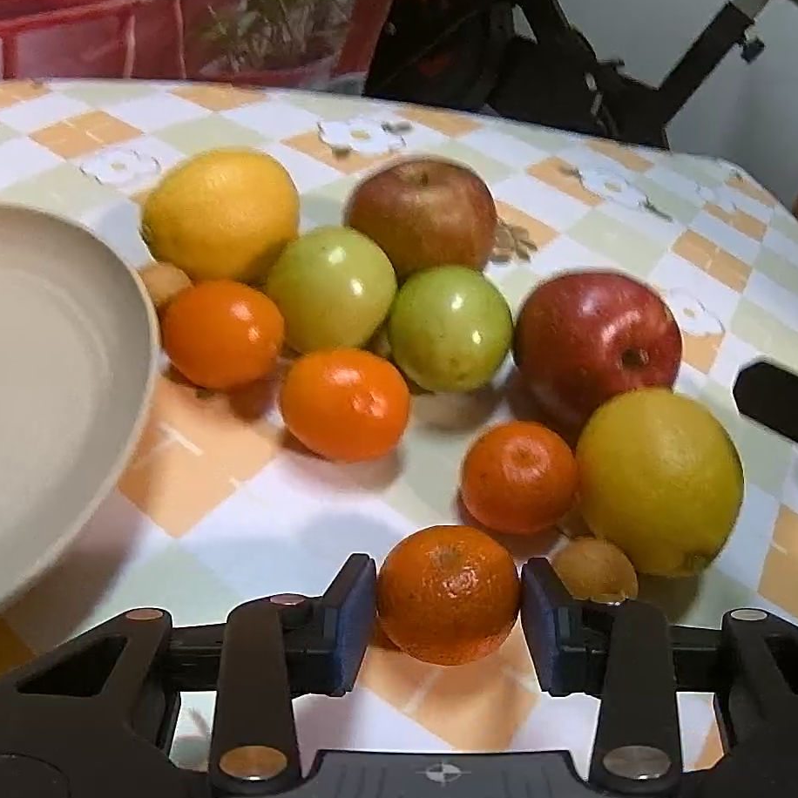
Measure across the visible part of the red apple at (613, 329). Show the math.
Real size ≈ 6.1 cm
Edge pixels: (522, 384), (663, 300)
Size in pixels = √((663 − 522)² + (384 − 300)²) = 164 px
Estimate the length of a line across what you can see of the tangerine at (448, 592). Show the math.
Real size ≈ 3.5 cm
Edge pixels: (448, 525), (448, 666)
Size in pixels = 666 − 525 = 141 px
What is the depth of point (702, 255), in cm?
40.0
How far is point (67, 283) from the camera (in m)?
0.211
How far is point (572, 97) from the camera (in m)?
1.117
